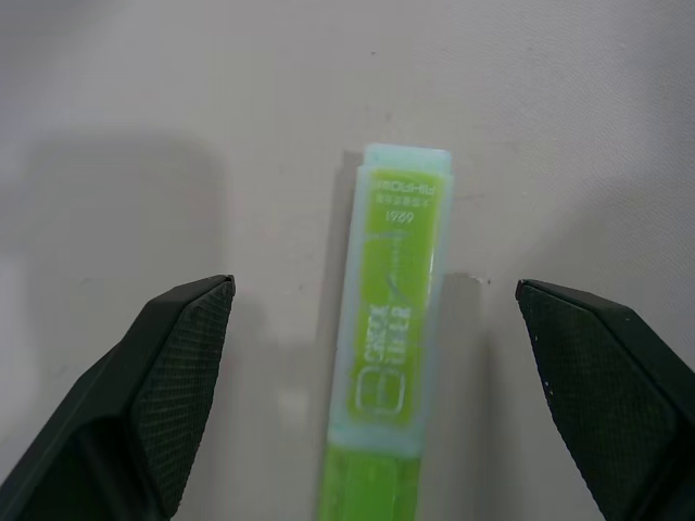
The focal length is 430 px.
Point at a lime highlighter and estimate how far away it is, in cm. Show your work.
Position in the image: (394, 270)
Endpoints: (339, 330), (434, 341)
Apparent size = √((434 − 339)² + (341 − 330)²) = 96 px
Actual size ≈ 2.1 cm
Depth = focal length × actual size / apparent size = 430 × 2.1 / 96 = 9.4 cm
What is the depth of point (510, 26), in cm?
11.6
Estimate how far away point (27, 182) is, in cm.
11.9
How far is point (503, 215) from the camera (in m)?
0.112
